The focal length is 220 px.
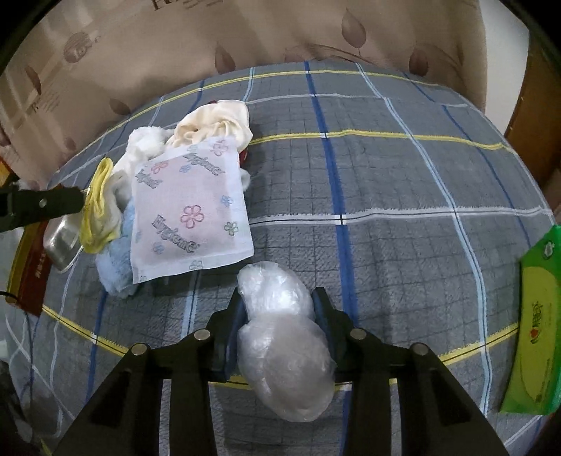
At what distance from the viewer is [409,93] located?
0.250m

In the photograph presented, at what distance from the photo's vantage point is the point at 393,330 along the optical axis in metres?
0.104

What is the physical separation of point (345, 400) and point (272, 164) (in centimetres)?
19.1

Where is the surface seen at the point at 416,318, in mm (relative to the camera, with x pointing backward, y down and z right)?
(-104, 48, 82)

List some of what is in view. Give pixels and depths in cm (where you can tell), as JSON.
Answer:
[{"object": "flower-printed white packet", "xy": [189, 207], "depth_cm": 11.8}, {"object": "grey plaid sheet", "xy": [386, 175], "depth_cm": 16.6}, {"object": "cream cloth", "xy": [214, 119], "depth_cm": 17.0}, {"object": "crumpled clear plastic bag", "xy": [281, 344]}, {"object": "light blue towel", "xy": [112, 267], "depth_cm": 12.1}, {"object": "green tissue pack", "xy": [536, 316]}]

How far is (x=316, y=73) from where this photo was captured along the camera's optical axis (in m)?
0.301

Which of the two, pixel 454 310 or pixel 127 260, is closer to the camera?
pixel 454 310

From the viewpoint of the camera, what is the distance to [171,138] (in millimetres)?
185

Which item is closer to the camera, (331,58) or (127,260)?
(127,260)

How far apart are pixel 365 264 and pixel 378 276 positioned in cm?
1.2

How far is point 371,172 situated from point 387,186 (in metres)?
0.021

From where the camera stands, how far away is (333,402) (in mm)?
90

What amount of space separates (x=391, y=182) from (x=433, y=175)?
5.2 cm

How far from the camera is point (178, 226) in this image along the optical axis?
0.115 m

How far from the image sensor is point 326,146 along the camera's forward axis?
195 mm

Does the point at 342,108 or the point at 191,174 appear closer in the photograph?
the point at 191,174

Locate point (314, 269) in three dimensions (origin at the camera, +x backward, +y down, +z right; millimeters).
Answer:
(-135, 20, 22)

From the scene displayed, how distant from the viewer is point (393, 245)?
0.133m
